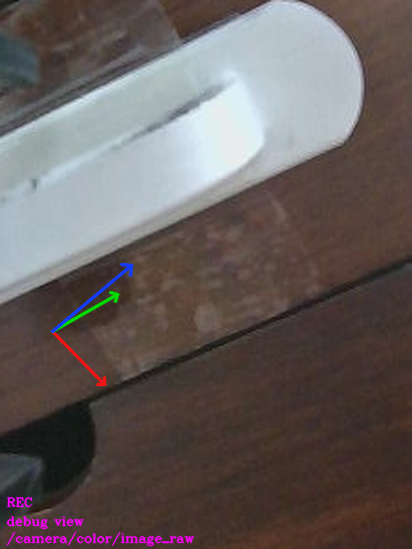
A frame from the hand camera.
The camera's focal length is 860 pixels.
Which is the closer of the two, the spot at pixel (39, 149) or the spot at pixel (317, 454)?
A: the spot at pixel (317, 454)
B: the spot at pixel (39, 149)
B
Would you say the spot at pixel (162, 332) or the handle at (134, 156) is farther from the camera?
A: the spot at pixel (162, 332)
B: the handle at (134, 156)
A
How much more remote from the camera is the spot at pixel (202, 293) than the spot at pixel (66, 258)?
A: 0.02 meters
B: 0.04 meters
B
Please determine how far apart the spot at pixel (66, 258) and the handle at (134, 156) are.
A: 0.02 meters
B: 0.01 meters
A
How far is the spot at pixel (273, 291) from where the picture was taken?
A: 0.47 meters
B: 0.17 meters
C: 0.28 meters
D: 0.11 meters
B
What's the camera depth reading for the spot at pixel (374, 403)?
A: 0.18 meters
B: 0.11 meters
A
